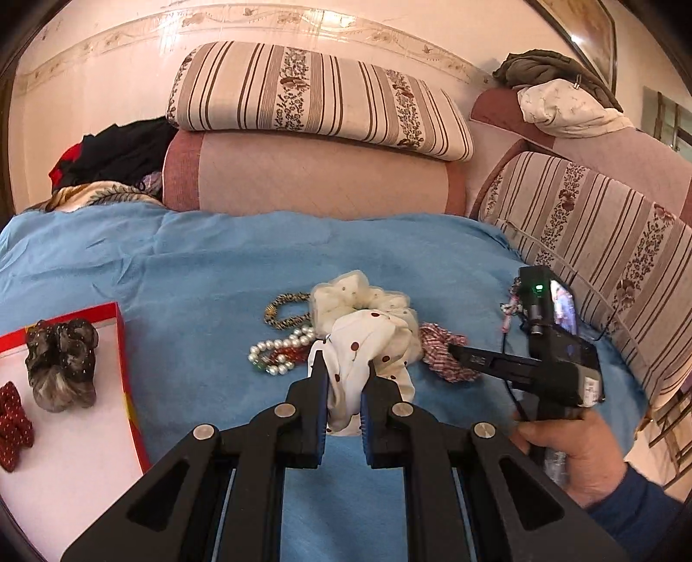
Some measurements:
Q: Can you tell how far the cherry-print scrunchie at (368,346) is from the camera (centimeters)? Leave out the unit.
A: 10.8
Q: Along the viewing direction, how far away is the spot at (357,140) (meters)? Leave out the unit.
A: 0.546
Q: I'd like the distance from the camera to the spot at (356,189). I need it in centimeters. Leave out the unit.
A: 58.9
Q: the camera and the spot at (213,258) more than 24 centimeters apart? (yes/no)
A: Yes.
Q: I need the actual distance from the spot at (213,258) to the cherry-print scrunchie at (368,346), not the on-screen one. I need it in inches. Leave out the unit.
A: 12.4
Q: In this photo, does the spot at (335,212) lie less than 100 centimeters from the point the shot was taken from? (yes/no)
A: Yes.
